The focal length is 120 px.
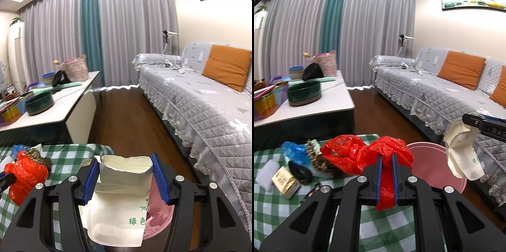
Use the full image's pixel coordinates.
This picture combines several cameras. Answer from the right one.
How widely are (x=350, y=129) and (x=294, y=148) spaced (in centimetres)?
18.7

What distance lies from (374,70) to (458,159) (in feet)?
5.31

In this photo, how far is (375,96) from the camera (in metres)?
1.70

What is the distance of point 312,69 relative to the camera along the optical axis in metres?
0.58

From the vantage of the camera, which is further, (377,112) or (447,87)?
(377,112)

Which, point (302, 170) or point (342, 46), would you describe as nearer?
point (302, 170)

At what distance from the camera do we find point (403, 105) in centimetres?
103.3

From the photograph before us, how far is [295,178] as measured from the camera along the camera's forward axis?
0.20 meters

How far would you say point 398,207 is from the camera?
7.66 inches

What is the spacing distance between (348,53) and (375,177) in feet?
6.95

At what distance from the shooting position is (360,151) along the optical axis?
151 mm

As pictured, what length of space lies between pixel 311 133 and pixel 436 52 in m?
1.74

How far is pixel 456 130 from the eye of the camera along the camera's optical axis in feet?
0.60

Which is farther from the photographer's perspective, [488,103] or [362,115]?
[362,115]

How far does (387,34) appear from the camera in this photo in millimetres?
1726

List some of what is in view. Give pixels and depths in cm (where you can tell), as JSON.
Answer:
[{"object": "checkered tablecloth", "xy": [261, 203]}, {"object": "pink basin", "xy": [426, 165], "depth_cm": 44.7}, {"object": "red plastic bag", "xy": [366, 155], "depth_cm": 13.4}]

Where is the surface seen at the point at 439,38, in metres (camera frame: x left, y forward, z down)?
(-0.858, 1.247, -1.303)

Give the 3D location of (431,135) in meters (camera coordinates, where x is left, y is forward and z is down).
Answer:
(-0.358, 0.773, 0.067)
